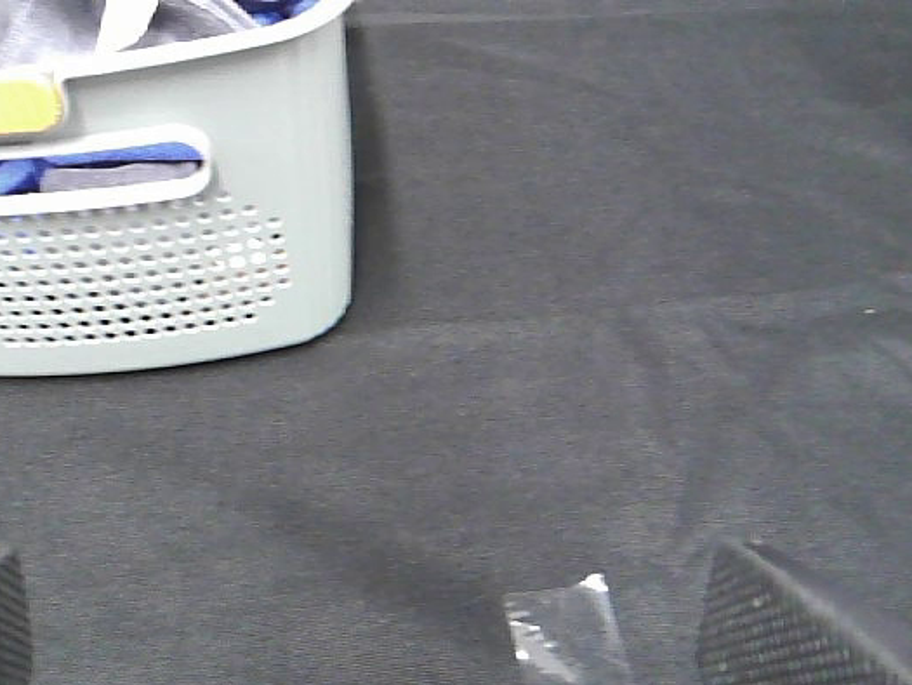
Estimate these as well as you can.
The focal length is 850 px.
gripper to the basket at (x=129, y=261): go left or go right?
Left.
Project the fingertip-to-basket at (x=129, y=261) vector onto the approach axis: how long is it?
12 inches.
